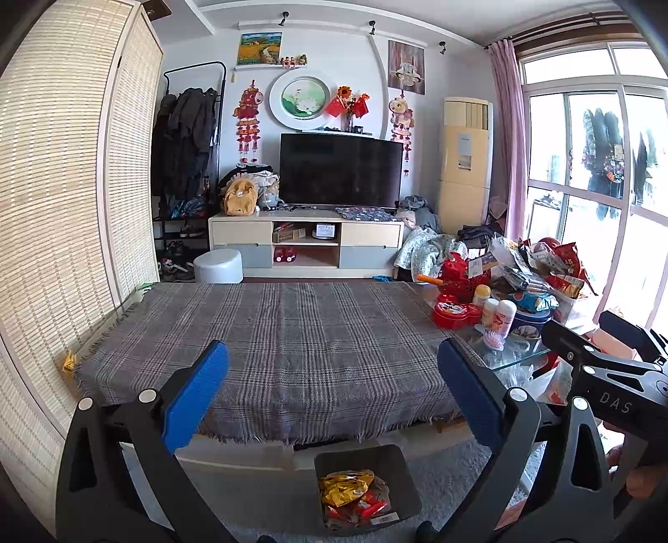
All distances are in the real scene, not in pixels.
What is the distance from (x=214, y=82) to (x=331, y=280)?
2.140m

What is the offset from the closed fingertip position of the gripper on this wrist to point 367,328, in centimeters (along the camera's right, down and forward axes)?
(8.7, 12.2, 52.9)

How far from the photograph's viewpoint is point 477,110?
65.28 inches

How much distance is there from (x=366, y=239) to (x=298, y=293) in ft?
3.888

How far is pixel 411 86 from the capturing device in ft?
6.602

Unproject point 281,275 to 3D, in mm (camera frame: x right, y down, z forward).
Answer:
(-408, 45, 1956)

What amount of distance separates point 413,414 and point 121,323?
815 mm

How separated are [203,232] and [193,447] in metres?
1.868

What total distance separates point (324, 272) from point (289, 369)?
1.502m

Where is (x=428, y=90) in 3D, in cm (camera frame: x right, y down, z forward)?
(96.0, -182.1, 204.0)

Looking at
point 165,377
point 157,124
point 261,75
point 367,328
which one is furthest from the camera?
point 261,75

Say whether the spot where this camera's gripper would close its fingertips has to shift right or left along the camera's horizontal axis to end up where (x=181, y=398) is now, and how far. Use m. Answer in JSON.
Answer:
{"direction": "left", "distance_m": 0.055}

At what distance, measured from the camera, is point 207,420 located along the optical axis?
39.7 cm

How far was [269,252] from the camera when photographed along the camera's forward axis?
1.891 metres

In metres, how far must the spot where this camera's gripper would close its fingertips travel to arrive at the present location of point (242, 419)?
0.410

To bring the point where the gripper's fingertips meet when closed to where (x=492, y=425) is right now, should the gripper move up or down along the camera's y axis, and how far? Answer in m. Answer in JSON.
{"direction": "down", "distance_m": 0.017}

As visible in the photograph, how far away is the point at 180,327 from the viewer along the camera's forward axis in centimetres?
59.0

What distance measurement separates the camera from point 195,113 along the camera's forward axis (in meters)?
1.529

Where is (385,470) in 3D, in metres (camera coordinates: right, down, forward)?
(0.112, 0.437, 0.423)

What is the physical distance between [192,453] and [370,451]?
1.678 feet

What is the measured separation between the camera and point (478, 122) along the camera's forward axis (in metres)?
1.700

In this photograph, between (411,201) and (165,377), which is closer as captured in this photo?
(165,377)

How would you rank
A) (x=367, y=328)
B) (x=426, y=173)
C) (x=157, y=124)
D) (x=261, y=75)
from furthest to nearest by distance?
(x=426, y=173) → (x=261, y=75) → (x=157, y=124) → (x=367, y=328)

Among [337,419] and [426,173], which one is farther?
[426,173]

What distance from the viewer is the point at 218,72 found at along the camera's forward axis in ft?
5.577

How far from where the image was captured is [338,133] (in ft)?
6.775
